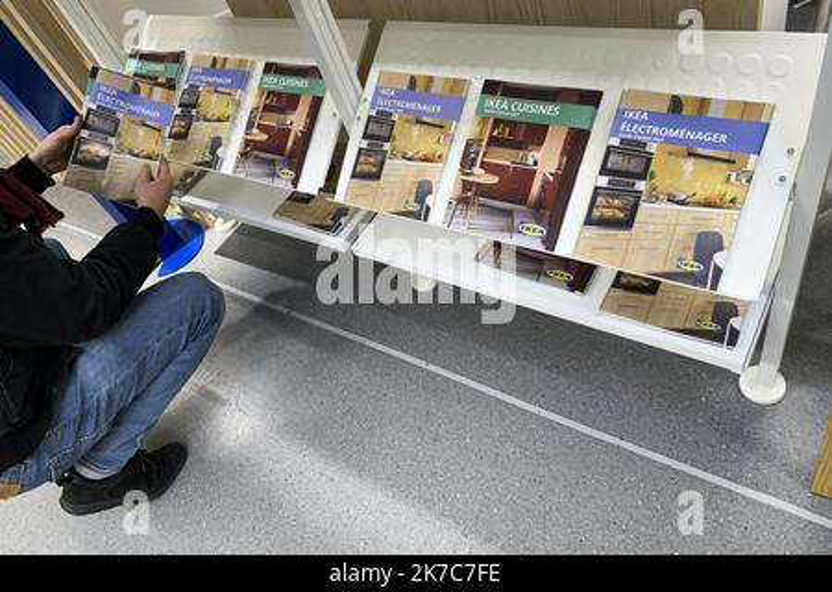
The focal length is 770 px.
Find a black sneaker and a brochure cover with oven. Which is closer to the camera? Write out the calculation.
Black sneaker: at (124, 483), depth ≈ 152.1 cm
Brochure cover with oven: at (673, 185), depth ≈ 110.9 cm
Compare the depths: 110.9 < 152.1
Answer: brochure cover with oven
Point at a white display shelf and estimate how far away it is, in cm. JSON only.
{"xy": [616, 74], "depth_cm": 116.0}
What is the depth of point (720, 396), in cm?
148.5
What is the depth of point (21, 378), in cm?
117.8
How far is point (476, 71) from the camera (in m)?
1.265
